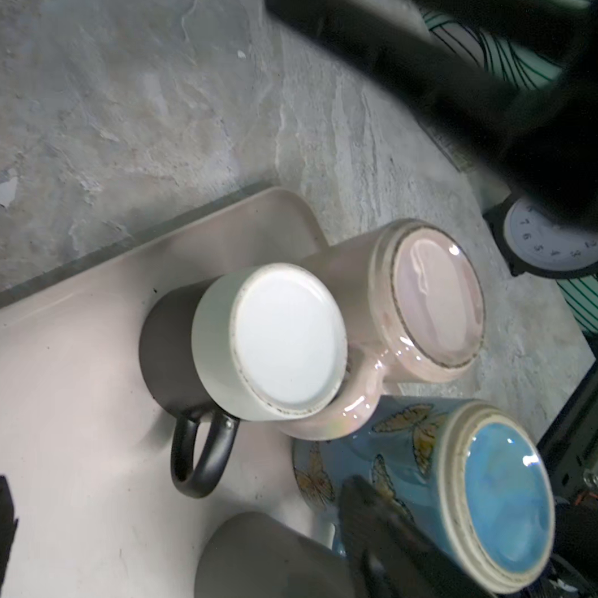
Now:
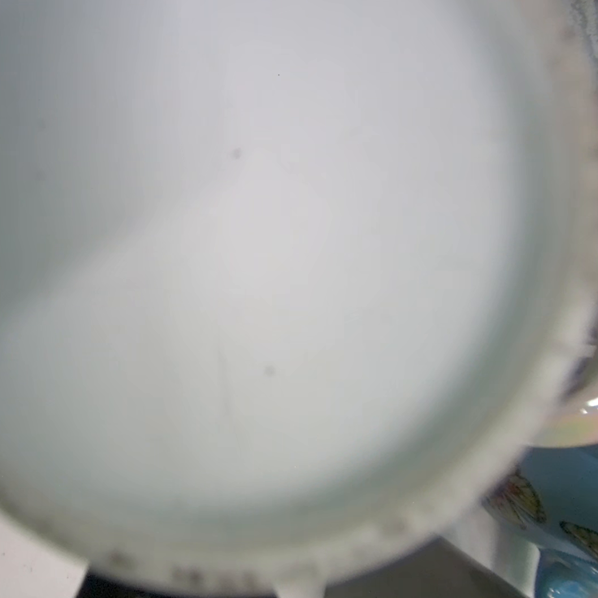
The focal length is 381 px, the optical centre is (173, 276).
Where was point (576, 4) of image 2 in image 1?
[363, 174]
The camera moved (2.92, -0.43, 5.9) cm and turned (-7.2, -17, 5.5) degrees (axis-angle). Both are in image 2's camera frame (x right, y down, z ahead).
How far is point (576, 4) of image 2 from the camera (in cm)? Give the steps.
Match in image 1: (363, 174)
Lens distortion: small, but non-square pixels can throw off triangulation
Estimated depth ≈ 23.5 cm
